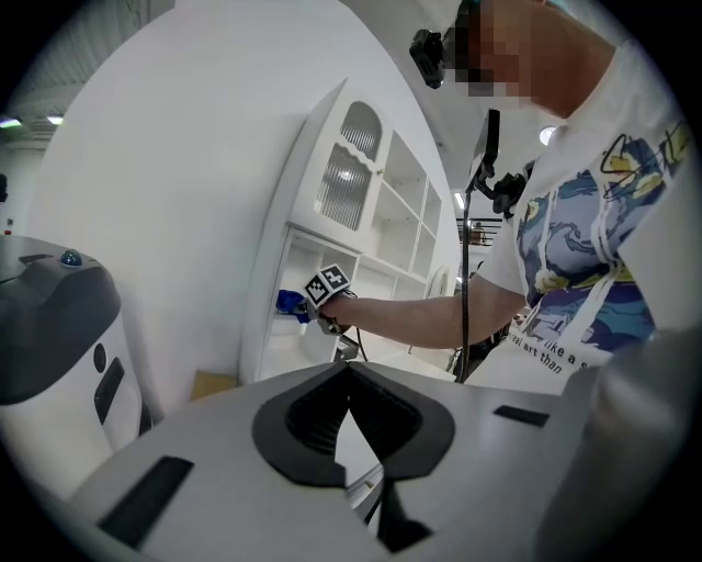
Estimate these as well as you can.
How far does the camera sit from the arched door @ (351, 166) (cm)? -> 48.6
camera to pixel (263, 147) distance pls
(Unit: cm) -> 48.7
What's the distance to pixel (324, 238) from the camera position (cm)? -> 48.3
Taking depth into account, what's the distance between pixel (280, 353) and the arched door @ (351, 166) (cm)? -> 77.8
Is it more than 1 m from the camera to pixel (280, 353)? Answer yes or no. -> No.
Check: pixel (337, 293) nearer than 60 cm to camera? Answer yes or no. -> Yes.
